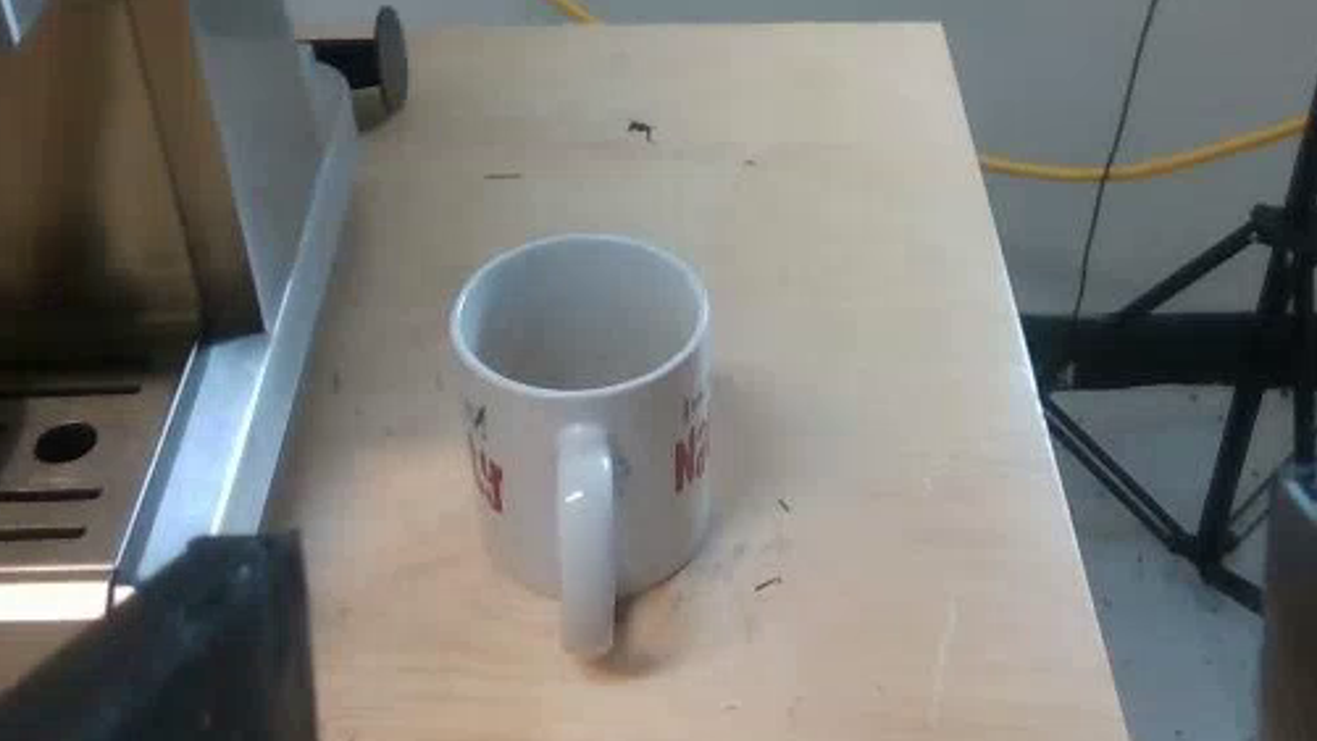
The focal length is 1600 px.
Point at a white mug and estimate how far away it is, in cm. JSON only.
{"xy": [577, 329], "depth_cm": 56.0}
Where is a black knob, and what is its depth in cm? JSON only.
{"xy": [371, 61], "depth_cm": 76.1}
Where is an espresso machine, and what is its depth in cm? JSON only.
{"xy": [119, 145], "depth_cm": 51.7}
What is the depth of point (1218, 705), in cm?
149.6
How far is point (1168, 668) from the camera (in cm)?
153.0
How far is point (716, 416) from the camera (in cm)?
60.6
